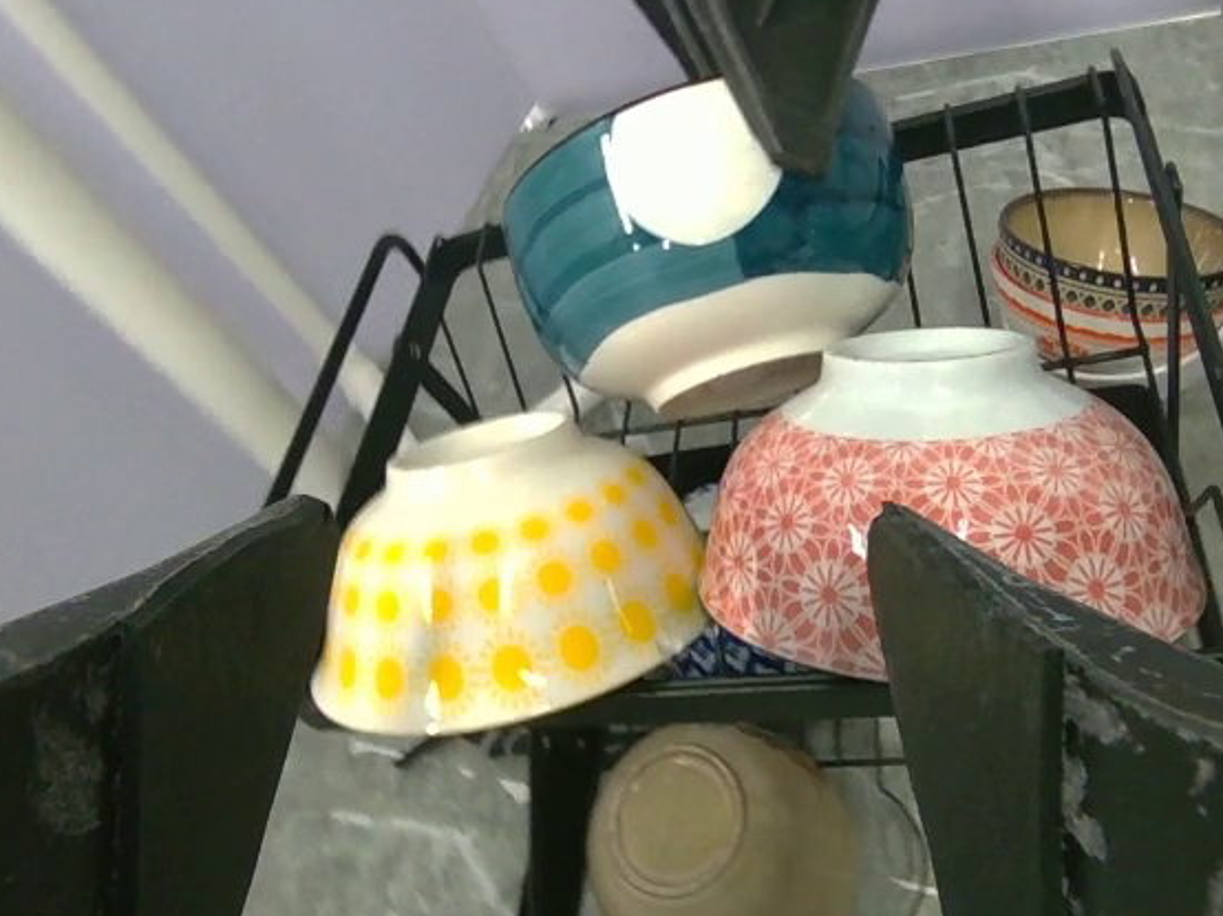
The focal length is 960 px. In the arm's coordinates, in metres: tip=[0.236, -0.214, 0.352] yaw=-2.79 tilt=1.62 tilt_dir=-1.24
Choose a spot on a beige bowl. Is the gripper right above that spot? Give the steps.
Beige bowl: pixel (718, 848)
Spot straight below the gripper: below the picture
Offset right in the picture: about -0.074 m
Offset up in the picture: about 0.031 m
Picture right, in the arm's axes = (cos(yaw), sin(yaw)) = (cos(-2.79), sin(-2.79)) = (-0.939, -0.344)
Picture up, in the arm's axes = (-sin(yaw), cos(yaw)) = (0.344, -0.939)
Move = offset right * picture right + offset up * picture up = -0.074 * (-0.939, -0.344) + 0.031 * (0.344, -0.939) = (0.080, -0.004) m
Target = tip + move = (0.236, -0.214) + (0.080, -0.004) = (0.316, -0.218) m
Length of the move = sqrt(0.080^2 + (-0.004)^2) = 0.080 m
Lined up (within 0.02 m)? 0.080 >= 0.02, so no
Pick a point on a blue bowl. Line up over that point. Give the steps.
Blue bowl: pixel (705, 263)
Spot straight below the gripper: below the picture
Offset right in the picture: about 0.011 m
Offset up in the picture: about 0.085 m
Picture right, in the arm's axes = (cos(yaw), sin(yaw)) = (cos(-2.79), sin(-2.79)) = (-0.939, -0.344)
Picture up, in the arm's axes = (-sin(yaw), cos(yaw)) = (0.344, -0.939)
Move = offset right * picture right + offset up * picture up = 0.011 * (-0.939, -0.344) + 0.085 * (0.344, -0.939) = (0.019, -0.084) m
Target = tip + move = (0.236, -0.214) + (0.019, -0.084) = (0.255, -0.298) m
Length of the move = sqrt(0.019^2 + (-0.084)^2) = 0.086 m
Already lined up (within 0.02 m)? 0.086 >= 0.02, so no
